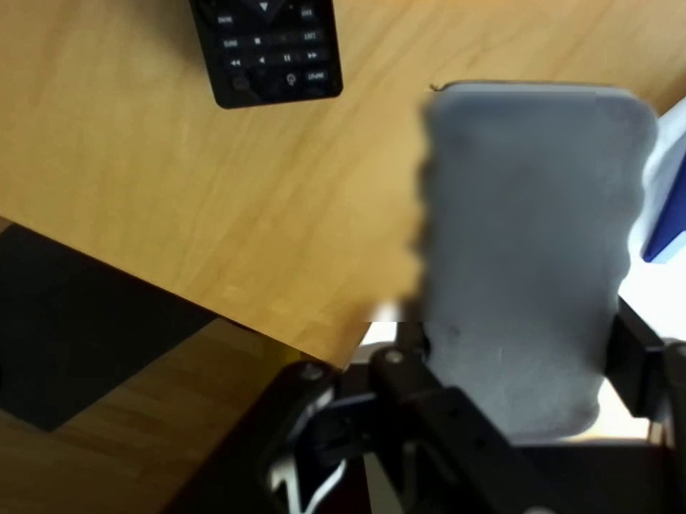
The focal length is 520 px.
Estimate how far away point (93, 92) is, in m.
0.23
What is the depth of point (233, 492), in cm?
8.3
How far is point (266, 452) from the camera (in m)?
0.09
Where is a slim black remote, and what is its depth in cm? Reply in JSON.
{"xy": [267, 40], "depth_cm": 20.9}
